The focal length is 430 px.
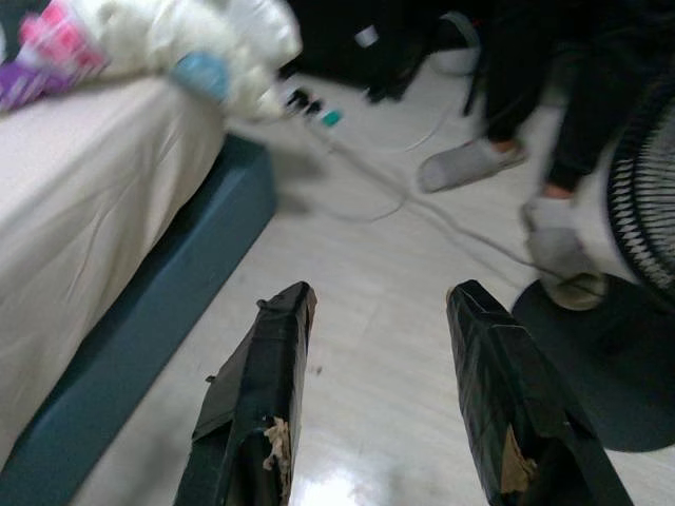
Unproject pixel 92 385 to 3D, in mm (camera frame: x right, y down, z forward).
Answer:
(-380, 215, 670)

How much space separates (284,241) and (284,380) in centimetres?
90.2

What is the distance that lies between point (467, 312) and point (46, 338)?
23.04 inches

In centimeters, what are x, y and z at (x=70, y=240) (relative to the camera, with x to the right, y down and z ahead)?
(-32.1, -0.8, 51.8)

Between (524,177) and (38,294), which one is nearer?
(38,294)

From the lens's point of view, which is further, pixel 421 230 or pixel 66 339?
pixel 421 230

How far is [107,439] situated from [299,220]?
1.858ft

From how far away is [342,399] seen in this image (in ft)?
2.597

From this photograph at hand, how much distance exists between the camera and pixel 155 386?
0.812 metres

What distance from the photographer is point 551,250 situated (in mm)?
887

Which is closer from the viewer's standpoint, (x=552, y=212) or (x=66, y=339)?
(x=66, y=339)

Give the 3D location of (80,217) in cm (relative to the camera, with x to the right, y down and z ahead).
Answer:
(-31.0, -3.6, 52.2)

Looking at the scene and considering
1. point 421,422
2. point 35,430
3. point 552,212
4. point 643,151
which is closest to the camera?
point 643,151

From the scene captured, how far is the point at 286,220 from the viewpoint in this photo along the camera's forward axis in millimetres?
999

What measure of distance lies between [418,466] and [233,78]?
26.96 inches

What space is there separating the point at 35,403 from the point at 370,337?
54.5 centimetres

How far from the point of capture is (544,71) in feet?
2.834

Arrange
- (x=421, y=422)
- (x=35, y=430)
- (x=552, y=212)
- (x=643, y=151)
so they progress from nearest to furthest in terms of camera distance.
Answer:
(x=643, y=151) < (x=35, y=430) < (x=421, y=422) < (x=552, y=212)

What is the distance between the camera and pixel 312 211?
3.323ft

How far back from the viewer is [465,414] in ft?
0.306

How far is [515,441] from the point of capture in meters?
0.066

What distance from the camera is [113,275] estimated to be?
1.924ft

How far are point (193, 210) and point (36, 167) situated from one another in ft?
0.911
